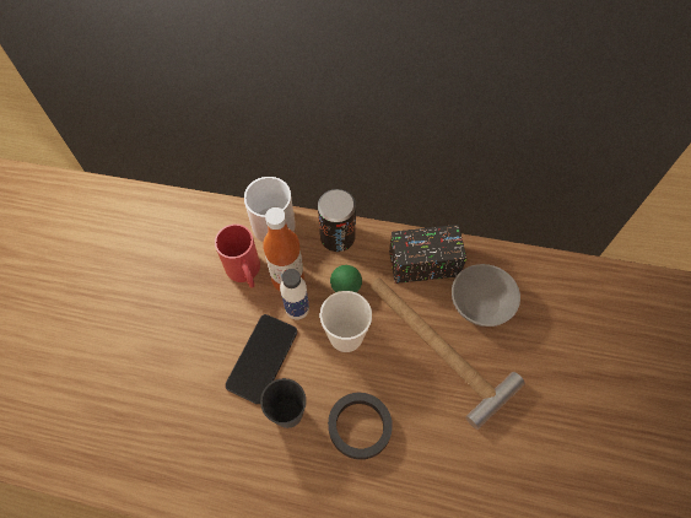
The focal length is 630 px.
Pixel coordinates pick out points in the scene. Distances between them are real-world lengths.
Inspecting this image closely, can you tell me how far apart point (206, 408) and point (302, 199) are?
90.1 cm

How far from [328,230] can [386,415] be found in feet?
1.074

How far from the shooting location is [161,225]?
1.207m

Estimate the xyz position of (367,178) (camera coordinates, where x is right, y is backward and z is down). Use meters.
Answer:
(0.058, -1.674, -0.213)

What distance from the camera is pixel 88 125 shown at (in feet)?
5.572

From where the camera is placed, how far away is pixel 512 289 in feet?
3.657

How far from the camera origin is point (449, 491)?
997mm

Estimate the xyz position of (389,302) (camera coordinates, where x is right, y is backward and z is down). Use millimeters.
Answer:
(77, -1113, 76)

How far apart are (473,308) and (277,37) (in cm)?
66.4

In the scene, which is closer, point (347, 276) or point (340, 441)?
point (340, 441)

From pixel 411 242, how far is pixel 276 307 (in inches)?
10.50

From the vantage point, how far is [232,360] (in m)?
1.088

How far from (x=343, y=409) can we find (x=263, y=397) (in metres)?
0.143

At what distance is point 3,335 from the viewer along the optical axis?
1107 millimetres

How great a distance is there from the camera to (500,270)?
111.8 cm

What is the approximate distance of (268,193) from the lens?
117.4 cm

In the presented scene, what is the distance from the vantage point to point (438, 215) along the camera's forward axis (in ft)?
5.816

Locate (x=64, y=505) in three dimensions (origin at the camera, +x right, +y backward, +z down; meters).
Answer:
(-0.740, -1.608, 0.650)

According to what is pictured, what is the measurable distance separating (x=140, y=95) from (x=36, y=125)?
0.869 meters
